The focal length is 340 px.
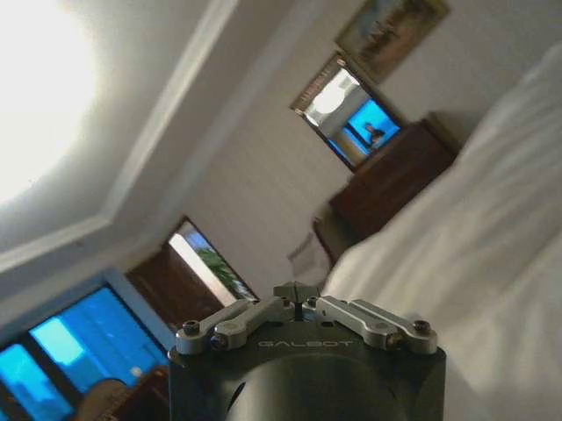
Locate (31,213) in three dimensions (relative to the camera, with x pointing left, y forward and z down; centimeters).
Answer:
(222.4, 307.7, 0.4)

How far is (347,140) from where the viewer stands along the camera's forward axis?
3.473m

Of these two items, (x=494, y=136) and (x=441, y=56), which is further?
(x=441, y=56)

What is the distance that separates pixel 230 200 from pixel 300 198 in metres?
1.006

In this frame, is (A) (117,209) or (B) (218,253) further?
(B) (218,253)

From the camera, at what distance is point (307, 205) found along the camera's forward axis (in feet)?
13.050

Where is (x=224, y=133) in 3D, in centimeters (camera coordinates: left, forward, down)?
(63.9, 415.5, -96.2)

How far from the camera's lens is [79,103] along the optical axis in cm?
240.5

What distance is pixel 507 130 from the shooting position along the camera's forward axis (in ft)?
2.178

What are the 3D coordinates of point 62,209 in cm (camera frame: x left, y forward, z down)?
(214.9, 341.7, -4.0)

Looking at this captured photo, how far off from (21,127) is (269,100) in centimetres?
230.7

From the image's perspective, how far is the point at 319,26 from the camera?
3.237 m

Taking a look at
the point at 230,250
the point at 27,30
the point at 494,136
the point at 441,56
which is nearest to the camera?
the point at 494,136

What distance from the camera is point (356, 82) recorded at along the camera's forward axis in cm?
324.3

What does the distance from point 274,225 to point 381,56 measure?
2.215 m

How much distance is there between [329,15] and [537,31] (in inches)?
65.02

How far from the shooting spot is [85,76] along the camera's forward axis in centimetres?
225.5

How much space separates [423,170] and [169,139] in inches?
98.13

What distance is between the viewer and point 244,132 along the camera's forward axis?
4.012 metres

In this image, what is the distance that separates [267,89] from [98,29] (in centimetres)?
193.6

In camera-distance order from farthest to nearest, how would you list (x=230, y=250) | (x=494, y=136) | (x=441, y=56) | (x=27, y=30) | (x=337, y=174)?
(x=230, y=250) > (x=337, y=174) > (x=441, y=56) > (x=27, y=30) > (x=494, y=136)

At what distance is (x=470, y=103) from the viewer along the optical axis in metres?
2.905

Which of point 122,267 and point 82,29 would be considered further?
point 122,267
